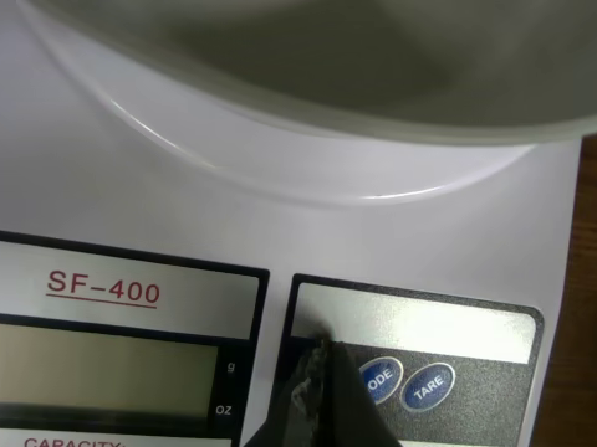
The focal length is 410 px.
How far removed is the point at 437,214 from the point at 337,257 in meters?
0.03

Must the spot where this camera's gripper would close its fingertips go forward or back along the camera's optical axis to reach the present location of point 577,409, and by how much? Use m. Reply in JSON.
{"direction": "forward", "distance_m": 0.030}

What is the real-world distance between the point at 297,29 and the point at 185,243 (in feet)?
0.18

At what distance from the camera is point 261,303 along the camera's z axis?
0.312 ft

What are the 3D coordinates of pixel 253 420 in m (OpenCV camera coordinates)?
(-0.011, 0.047, 0.098)

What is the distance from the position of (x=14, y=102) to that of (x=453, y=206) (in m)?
0.10

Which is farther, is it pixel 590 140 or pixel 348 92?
pixel 590 140

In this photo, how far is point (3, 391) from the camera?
92 millimetres

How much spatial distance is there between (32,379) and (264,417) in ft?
0.17

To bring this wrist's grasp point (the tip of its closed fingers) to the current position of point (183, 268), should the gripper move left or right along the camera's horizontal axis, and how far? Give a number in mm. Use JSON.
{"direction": "left", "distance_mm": 33}

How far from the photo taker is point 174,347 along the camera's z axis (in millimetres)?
94

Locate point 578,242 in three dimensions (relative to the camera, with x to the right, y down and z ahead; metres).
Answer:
(0.095, 0.007, 0.128)

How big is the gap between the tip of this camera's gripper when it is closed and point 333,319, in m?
0.01

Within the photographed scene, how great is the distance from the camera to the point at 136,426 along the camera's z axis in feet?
0.31

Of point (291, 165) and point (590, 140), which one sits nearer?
point (291, 165)

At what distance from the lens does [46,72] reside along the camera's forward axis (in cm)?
8.8

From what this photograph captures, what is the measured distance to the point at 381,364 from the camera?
9.9 centimetres

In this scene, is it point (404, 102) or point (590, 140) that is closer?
point (404, 102)

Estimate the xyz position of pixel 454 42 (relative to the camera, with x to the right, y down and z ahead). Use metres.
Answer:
(0.036, -0.042, 0.091)

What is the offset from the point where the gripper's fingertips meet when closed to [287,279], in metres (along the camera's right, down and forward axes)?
(-0.010, -0.021, 0.000)

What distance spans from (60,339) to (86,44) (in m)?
0.06

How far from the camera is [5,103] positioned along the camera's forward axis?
0.09 meters

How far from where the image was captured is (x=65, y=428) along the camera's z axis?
0.09m

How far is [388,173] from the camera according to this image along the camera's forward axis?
94 millimetres

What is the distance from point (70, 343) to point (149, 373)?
1.8 centimetres
